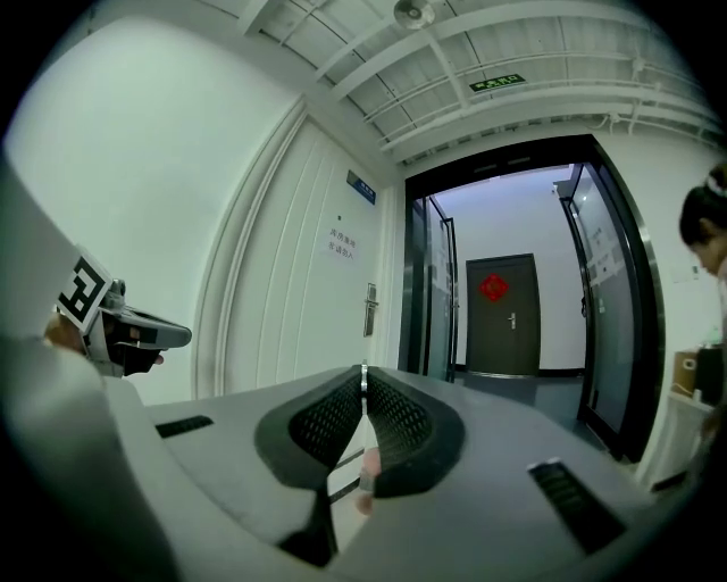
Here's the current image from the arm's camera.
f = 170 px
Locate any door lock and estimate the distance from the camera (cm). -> (370, 310), 109 cm
